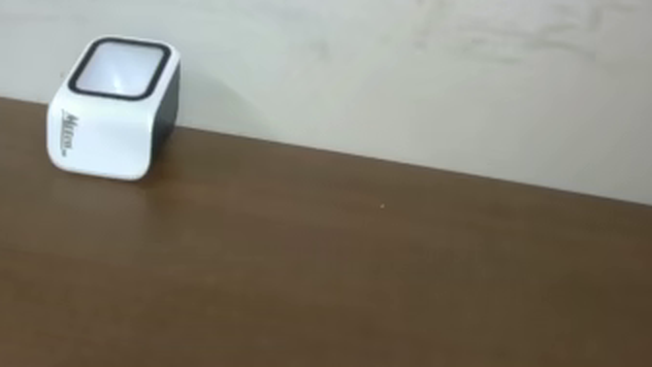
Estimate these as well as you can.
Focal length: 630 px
Of the spot at pixel <66, 274> and the spot at pixel <59, 51>, the camera is farther from the spot at pixel <59, 51>.
Measured point to point, the spot at pixel <522, 57> and the spot at pixel <231, 14> are twenty-seven centimetres apart.
When the spot at pixel <627, 340> and the spot at pixel <522, 57> are compared by distance to the camera, the closer is the spot at pixel <627, 340>.
From the lens, the spot at pixel <204, 266> is about forty-three centimetres away.
The camera sees the spot at pixel <482, 164> at a depth of sixty-three centimetres.
The distance from the camera to the spot at pixel <231, 14> is sixty centimetres.
